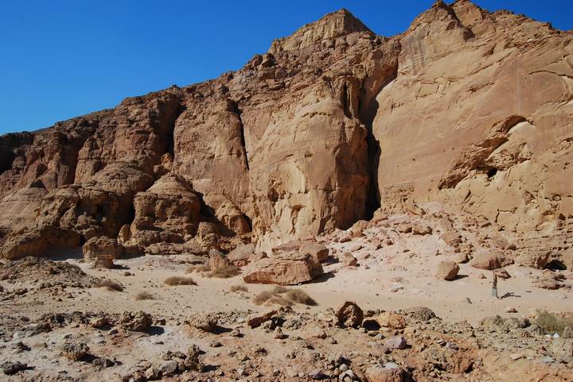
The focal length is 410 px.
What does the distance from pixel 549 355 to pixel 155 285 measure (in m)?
12.8

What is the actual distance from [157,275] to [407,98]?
52.1ft

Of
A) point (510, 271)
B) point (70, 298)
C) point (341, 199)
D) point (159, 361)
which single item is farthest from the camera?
point (341, 199)

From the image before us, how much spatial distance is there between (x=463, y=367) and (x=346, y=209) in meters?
15.6

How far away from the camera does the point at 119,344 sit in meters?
7.04

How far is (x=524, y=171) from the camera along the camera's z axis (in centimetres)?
1669

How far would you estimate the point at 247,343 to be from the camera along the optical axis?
7.42 metres

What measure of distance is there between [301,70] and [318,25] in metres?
11.8

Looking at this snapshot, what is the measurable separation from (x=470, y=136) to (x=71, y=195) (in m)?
25.6

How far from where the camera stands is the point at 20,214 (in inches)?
1330

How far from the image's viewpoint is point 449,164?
63.1 feet

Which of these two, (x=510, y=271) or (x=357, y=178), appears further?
(x=357, y=178)

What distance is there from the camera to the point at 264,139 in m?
27.9

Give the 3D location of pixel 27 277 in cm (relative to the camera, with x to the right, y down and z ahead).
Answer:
(-928, 311, 1475)

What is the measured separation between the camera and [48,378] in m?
5.71

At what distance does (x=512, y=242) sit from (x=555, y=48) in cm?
814

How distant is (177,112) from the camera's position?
139 feet

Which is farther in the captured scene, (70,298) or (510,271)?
(510,271)

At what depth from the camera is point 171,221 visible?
28.1 metres

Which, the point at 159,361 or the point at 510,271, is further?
the point at 510,271

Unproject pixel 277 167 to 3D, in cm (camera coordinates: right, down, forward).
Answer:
(-55, -139, 2475)

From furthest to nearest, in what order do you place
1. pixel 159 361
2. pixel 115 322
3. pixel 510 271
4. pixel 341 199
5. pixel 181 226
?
pixel 181 226
pixel 341 199
pixel 510 271
pixel 115 322
pixel 159 361

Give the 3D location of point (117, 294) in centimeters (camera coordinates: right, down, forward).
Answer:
(-531, 325, 1293)
